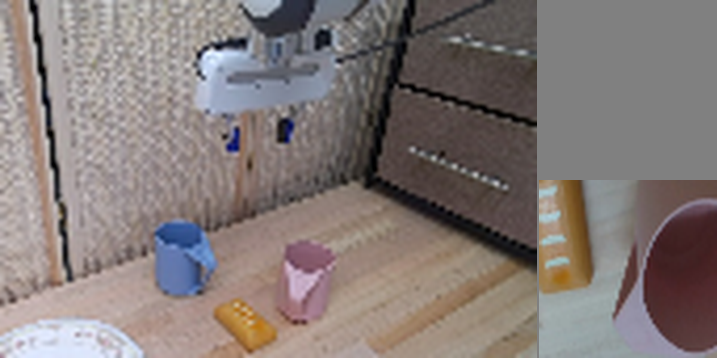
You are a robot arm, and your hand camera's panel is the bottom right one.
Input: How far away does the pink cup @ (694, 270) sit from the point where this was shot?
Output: ~32.1 cm
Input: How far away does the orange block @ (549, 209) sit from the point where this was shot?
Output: ~30.6 cm
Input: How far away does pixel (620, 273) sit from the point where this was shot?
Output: ~35.5 cm
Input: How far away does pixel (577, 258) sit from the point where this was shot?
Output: ~32.3 cm
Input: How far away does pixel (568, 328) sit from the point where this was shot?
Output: ~37.3 cm
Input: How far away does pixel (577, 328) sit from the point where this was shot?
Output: ~37.3 cm
